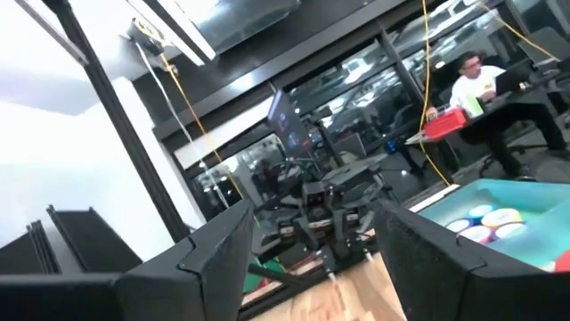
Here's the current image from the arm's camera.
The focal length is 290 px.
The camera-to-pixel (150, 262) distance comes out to 6 cm.
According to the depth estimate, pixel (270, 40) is 371 cm from the camera.
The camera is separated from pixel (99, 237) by 240 cm.
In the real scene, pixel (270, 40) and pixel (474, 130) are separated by 256 cm, point to point.
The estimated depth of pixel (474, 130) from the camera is 265 cm.
